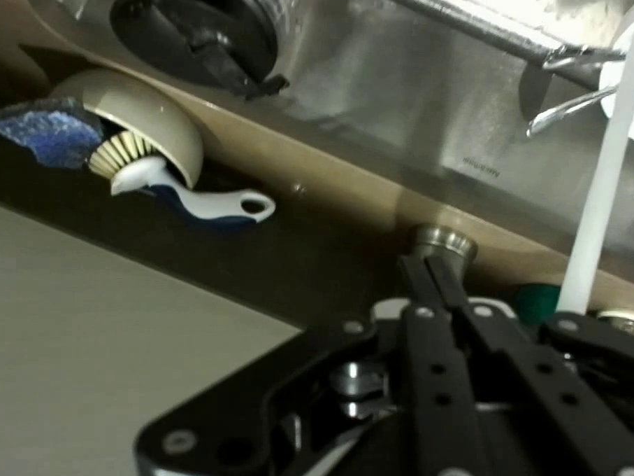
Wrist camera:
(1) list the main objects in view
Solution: dish brush, bowl, blue sponge or cloth, metal sink, black gripper
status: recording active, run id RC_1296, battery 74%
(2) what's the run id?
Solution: The run id is RC_1296.
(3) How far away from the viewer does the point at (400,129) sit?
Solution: approx. 41.8cm
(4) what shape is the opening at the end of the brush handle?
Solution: roughly oval
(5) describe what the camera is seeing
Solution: A black gripper is over a sink area, with a white and blue dish brush, a beige bowl and a blue scrubby item on a dark ledge beside the metal basin.
